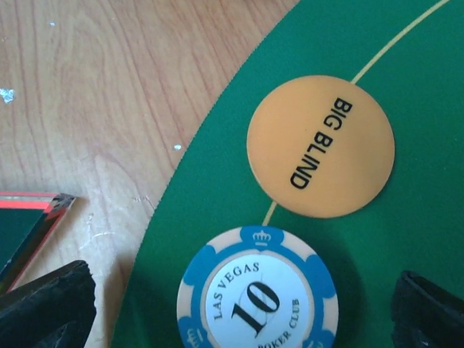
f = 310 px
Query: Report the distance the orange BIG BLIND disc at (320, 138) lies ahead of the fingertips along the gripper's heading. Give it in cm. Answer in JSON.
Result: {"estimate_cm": 2.8}
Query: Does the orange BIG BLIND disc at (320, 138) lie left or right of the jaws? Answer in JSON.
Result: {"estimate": "right"}
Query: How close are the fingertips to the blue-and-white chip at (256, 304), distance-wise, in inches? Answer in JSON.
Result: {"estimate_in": 0.8}
